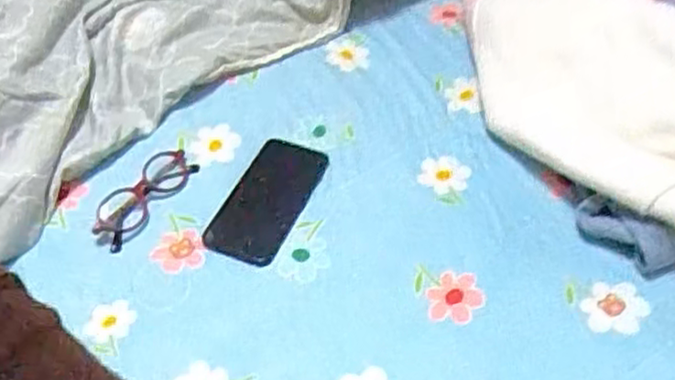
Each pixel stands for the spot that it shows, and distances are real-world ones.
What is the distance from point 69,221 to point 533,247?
1.594ft

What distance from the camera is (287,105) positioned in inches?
33.93

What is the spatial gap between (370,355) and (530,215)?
0.772 feet

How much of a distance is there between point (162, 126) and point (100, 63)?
0.155m

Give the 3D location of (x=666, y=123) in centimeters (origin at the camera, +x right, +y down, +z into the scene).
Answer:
(31.7, -6.5, 69.2)

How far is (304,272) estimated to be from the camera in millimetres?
702

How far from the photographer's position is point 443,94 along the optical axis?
867mm

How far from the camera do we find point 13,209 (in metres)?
0.722

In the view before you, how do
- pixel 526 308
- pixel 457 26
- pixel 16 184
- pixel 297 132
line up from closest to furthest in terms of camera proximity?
pixel 526 308, pixel 16 184, pixel 297 132, pixel 457 26

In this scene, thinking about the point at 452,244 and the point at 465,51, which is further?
the point at 465,51

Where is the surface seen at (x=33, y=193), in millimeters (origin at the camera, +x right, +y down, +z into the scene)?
(-318, 4, 735)

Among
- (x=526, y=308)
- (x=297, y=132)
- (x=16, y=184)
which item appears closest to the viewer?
(x=526, y=308)

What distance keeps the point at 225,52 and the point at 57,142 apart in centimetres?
23.8

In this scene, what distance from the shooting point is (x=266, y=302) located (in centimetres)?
68.0

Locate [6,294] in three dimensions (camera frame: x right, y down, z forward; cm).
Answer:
(-15.3, 4.8, 32.6)

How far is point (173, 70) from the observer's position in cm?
88.8

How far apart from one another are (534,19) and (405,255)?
1.127 feet

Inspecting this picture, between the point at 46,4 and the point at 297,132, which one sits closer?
the point at 297,132

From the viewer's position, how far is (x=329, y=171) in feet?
2.600

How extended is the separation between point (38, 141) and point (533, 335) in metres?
0.555

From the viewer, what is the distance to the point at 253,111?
0.855m

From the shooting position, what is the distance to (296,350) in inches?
25.07
